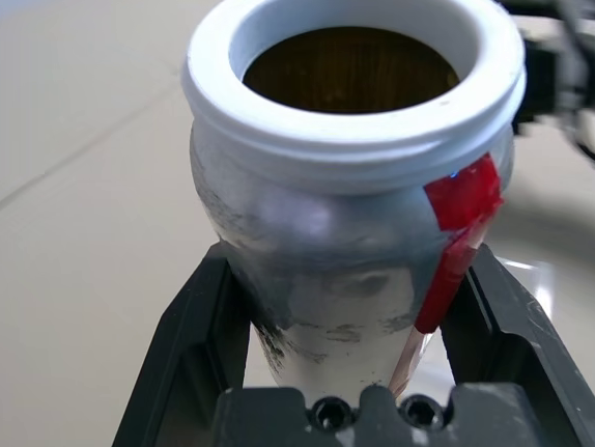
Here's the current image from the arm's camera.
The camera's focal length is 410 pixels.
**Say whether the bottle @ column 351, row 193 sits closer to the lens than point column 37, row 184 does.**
yes

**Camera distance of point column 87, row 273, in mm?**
295

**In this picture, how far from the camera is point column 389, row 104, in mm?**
91

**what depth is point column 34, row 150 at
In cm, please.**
41.3

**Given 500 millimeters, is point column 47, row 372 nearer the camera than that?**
yes

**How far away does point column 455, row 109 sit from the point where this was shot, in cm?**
5.5

